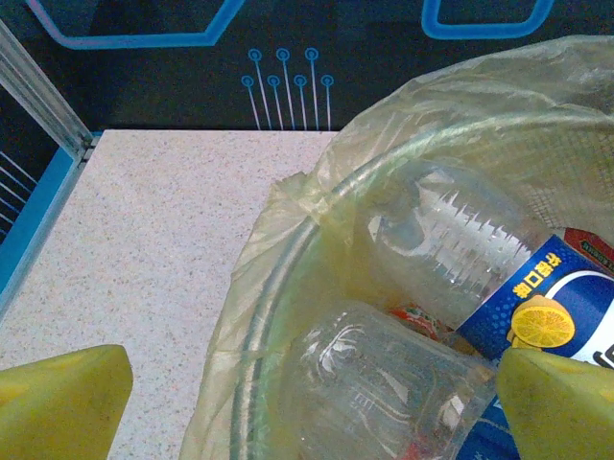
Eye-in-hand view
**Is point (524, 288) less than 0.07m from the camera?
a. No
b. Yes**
a

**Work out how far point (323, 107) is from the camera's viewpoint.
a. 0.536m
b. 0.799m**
a

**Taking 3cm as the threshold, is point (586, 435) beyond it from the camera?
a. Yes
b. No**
a

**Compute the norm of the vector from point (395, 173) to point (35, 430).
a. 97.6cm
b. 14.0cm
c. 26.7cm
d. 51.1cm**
b

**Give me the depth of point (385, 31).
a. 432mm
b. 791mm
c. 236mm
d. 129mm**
a

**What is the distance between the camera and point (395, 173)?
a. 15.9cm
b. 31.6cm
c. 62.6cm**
a

